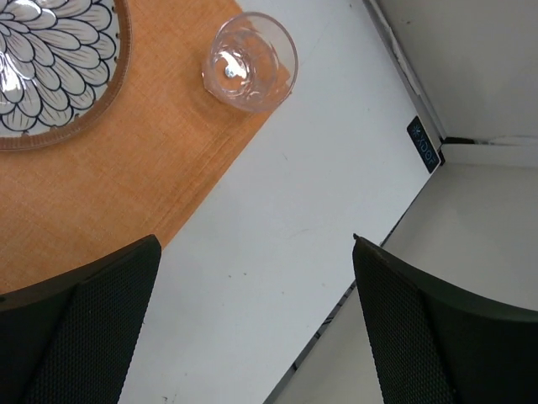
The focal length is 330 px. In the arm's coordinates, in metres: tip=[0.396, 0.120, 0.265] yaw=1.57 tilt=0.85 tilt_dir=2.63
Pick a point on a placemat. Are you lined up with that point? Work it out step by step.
Placemat: at (129, 178)
Spot straight below the gripper: (156, 188)
Error right in the image ≈ -0.027 m
Error up in the image ≈ 0.011 m
Image right, in the arm's axes = (cos(yaw), sin(yaw)) = (cos(1.57), sin(1.57)) = (0.001, 1.000)
Image up, in the arm's axes = (-sin(yaw), cos(yaw)) = (-1.000, 0.001)
Move = error right × image right + error up × image up = -0.027 × (0.001, 1.000) + 0.011 × (-1.000, 0.001) = (-0.011, -0.027) m
Goal = tip + move = (0.396, 0.120) + (-0.011, -0.027) = (0.385, 0.093) m
Length of the move = √((-0.011)² + (-0.027)²) = 0.029 m
Lined up (within 0.02 m)? 0.029 ≥ 0.02, so no
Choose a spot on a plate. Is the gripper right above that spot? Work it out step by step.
Plate: at (65, 48)
Spot straight below the gripper: (156, 188)
Error right in the image ≈ -0.074 m
Error up in the image ≈ 0.131 m
Image right, in the arm's axes = (cos(yaw), sin(yaw)) = (cos(1.57), sin(1.57)) = (0.001, 1.000)
Image up, in the arm's axes = (-sin(yaw), cos(yaw)) = (-1.000, 0.001)
Move = error right × image right + error up × image up = -0.074 × (0.001, 1.000) + 0.131 × (-1.000, 0.001) = (-0.131, -0.074) m
Goal = tip + move = (0.396, 0.120) + (-0.131, -0.074) = (0.265, 0.046) m
Length of the move = √((-0.131)² + (-0.074)²) = 0.150 m
Lined up (within 0.02 m)? 0.150 ≥ 0.02, so no
